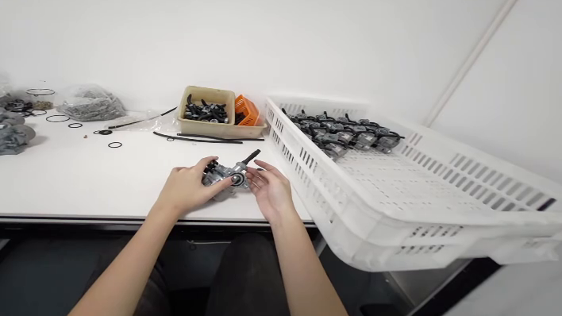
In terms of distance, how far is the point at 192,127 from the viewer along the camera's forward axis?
2.121 feet

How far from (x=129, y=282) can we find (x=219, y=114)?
1.714ft

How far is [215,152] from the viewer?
614 mm

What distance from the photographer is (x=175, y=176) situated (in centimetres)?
42.4

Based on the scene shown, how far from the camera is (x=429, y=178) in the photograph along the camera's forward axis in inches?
29.42

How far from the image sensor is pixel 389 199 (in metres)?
0.604

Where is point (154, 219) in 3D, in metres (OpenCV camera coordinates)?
(-0.182, 0.113, 0.362)

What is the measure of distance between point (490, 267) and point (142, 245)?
2.534 feet

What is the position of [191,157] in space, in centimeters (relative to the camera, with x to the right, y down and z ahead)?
(-21.5, -0.1, 57.7)

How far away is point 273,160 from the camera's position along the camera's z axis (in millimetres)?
645

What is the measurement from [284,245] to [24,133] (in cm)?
56.2

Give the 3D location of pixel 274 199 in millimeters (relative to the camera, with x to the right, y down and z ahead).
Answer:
(-15, 84, 439)

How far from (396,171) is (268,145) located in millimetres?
347

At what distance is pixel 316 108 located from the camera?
886 mm

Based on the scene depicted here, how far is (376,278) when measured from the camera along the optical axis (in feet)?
4.532

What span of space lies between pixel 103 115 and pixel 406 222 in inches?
28.63

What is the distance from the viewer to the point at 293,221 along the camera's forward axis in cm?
42.6
